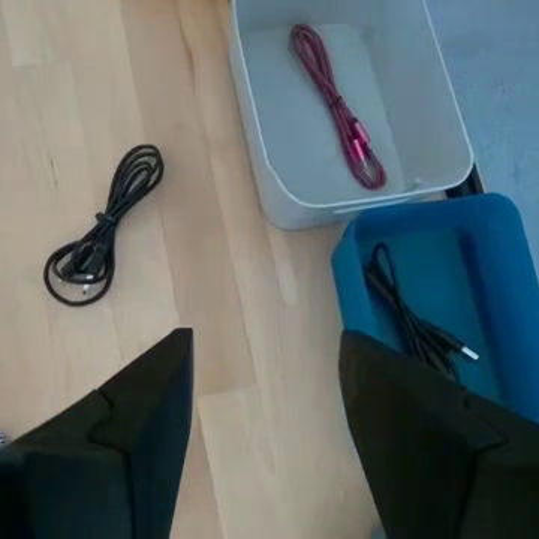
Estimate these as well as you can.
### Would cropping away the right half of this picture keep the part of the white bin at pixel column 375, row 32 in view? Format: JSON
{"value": "no"}

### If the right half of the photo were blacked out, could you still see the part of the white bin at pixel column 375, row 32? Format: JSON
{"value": "no"}

